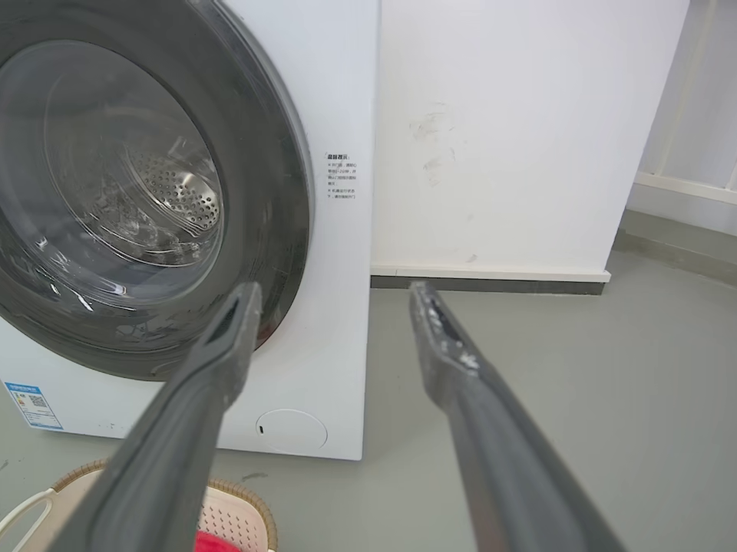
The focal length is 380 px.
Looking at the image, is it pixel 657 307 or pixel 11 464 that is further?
pixel 657 307

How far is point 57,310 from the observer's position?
1.485 feet

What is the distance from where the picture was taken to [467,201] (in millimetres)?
1032

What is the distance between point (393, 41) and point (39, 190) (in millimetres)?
770

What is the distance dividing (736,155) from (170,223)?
1.68 metres

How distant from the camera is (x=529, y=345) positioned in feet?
3.19

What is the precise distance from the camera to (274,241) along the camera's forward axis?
374mm

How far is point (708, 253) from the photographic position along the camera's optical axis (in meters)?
1.28

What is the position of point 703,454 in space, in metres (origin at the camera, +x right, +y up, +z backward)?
(0.607, -0.324, -0.717)

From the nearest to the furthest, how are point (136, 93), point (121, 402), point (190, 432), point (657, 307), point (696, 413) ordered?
1. point (190, 432)
2. point (136, 93)
3. point (121, 402)
4. point (696, 413)
5. point (657, 307)

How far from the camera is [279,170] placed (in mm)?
335

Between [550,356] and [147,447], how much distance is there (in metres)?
1.01

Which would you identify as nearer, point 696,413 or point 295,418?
point 295,418

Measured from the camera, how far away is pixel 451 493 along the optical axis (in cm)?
62.2

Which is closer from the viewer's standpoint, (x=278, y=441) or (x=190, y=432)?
(x=190, y=432)

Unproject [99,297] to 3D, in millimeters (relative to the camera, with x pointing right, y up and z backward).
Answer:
(-357, -28, -462)

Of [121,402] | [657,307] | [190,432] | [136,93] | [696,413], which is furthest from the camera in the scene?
[657,307]

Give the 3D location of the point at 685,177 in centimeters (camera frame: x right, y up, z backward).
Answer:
(105.2, 33.0, -132.3)

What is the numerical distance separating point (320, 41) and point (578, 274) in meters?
1.02

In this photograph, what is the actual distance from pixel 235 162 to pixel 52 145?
0.26 m

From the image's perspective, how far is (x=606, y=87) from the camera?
89.7cm

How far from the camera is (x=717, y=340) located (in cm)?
100.2

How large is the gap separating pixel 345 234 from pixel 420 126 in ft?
2.10
